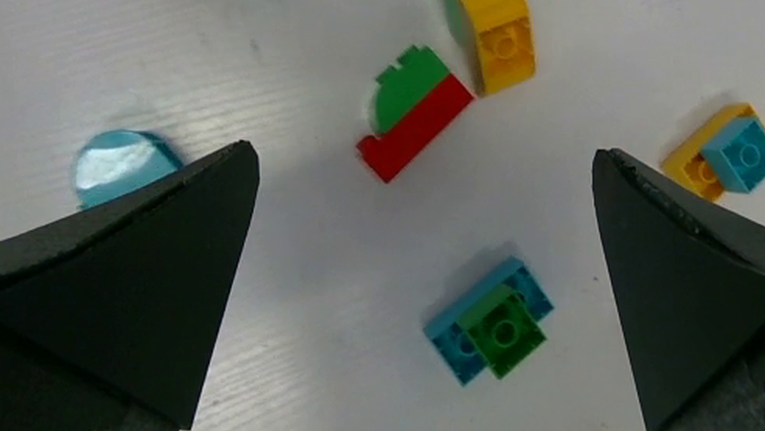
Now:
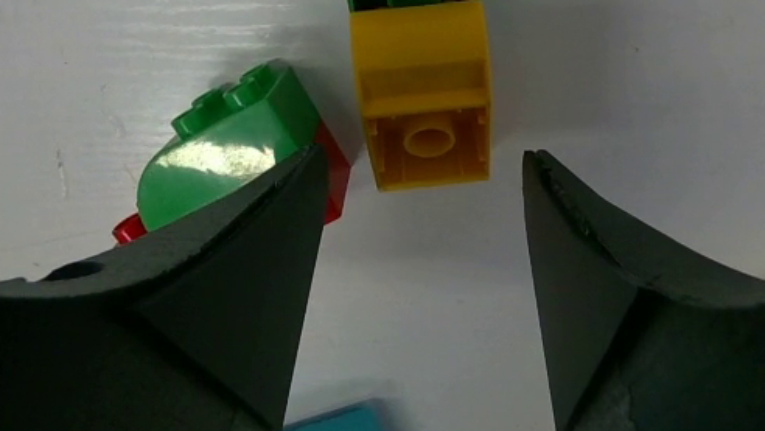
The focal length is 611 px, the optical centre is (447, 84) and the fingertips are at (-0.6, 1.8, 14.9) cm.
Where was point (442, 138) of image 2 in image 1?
[511, 45]
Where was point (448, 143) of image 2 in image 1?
[514, 47]
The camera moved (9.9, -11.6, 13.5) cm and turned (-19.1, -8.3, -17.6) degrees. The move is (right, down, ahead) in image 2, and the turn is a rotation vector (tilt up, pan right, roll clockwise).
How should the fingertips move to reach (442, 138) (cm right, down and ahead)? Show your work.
In image 1: (511, 45)
Lens distortion: small
With the camera's turn undone = (511, 45) rotated by (19.1, 8.3, 17.6) degrees = (654, -134)
Shift in y = -134 - 138 = -272 px
Pixels from centre = -134 - 84 = -218 px
Depth = (focal length × move down - pixels from centre × move ahead) / shift = (611 × (-11.6) - (-218) × 13.5) / (-272) = (-7087.6 - (-2943)) / (-272) = -4144.6 / (-272) = 15.2 cm
Right of the camera = (x - centre x) × depth / focal length = (442 - 447) × 15.2 / 611 = -0.1 cm
Down from the camera = (y - centre y) × depth / focal length = (138 - 84) × 15.2 / 611 = 1.3 cm
Offset = (right, down, depth) - fingertips = (-0.1, 1.3, 15.2) - (-0.6, 1.8, 14.9) = (0.5, -0.5, 0.3) cm
Is that point where the fingertips would close? maybe
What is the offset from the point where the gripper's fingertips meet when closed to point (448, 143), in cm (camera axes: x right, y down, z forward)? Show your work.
In image 1: (514, 47)
Lens distortion: small
With the camera's turn undone = (514, 47) rotated by (19.1, 8.3, 17.6) degrees = (656, -131)
Shift in y = -131 - 143 = -274 px
Pixels from centre = -131 - 84 = -215 px
Depth = (focal length × move down - pixels from centre × move ahead) / shift = (611 × (-11.6) - (-215) × 13.5) / (-274) = (-7087.6 - (-2902.5)) / (-274) = -4185.1 / (-274) = 15.3 cm
Right of the camera = (x - centre x) × depth / focal length = (448 - 447) × 15.3 / 611 = 0.0 cm
Down from the camera = (y - centre y) × depth / focal length = (143 - 84) × 15.3 / 611 = 1.5 cm
Offset = (right, down, depth) - fingertips = (0.0, 1.5, 15.3) - (-0.6, 1.8, 14.9) = (0.6, -0.3, 0.4) cm
Is that point where the fingertips would close? yes
